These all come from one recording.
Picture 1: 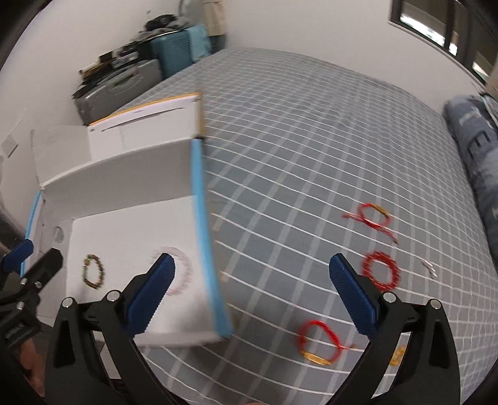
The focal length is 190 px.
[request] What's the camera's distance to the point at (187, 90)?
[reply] ~631 mm
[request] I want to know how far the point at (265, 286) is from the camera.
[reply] ~239 mm
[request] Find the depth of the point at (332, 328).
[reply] ~201 mm
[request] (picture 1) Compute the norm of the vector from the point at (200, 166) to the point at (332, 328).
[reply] ~264 mm
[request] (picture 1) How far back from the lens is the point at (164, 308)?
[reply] ~214 mm
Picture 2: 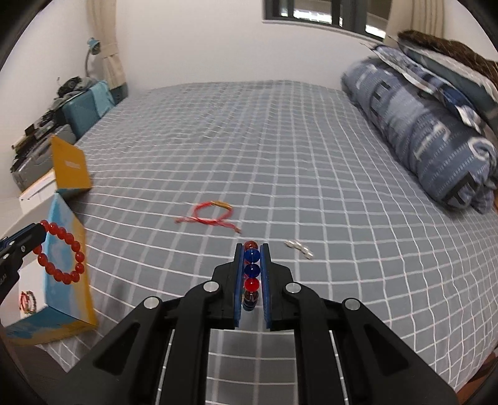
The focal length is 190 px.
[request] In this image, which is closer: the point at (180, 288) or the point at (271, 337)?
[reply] The point at (271, 337)
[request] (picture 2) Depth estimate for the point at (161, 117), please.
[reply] ~731 mm
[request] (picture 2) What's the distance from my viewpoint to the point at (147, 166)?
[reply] ~465 mm
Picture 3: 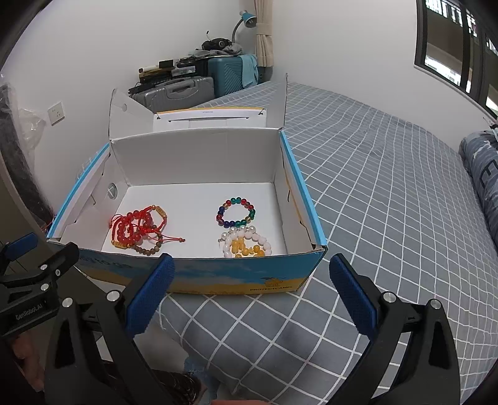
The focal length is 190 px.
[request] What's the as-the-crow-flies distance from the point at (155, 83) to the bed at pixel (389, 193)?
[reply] ~1084 mm
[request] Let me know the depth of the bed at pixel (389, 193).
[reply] ~401 mm
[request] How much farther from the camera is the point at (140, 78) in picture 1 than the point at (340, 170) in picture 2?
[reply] 192 mm
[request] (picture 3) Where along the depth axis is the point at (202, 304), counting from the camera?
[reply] ~212 mm
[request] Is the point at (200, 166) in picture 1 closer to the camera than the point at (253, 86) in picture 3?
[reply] Yes
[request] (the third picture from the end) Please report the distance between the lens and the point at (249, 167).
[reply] ~368 mm
